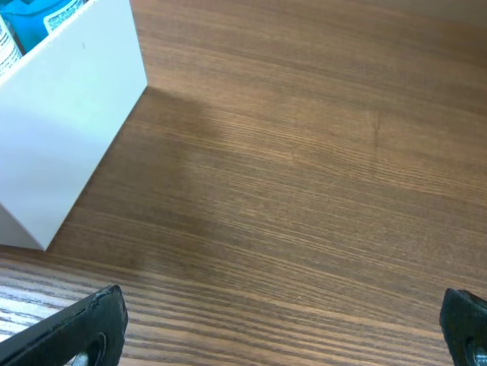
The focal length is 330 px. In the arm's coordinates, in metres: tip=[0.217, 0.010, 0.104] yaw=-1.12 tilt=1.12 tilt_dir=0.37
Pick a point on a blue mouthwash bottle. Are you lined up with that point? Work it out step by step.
Blue mouthwash bottle: at (35, 16)
Going straight down, the gripper lands: below the picture
Error right in the picture ~ -0.169 m
Error up in the picture ~ 0.188 m
Picture right, in the arm's axes = (cos(yaw), sin(yaw)) = (cos(-1.12), sin(-1.12)) = (0.436, -0.900)
Picture up, in the arm's axes = (-sin(yaw), cos(yaw)) = (0.900, 0.436)
Move = error right * picture right + error up * picture up = -0.169 * (0.436, -0.900) + 0.188 * (0.900, 0.436) = (0.096, 0.234) m
Target = tip + move = (0.217, 0.010) + (0.096, 0.234) = (0.313, 0.244) m
Length of the move = sqrt(0.096**2 + 0.234**2) = 0.253 m
Lined up (within 0.02 m)? 0.253 >= 0.02, so no
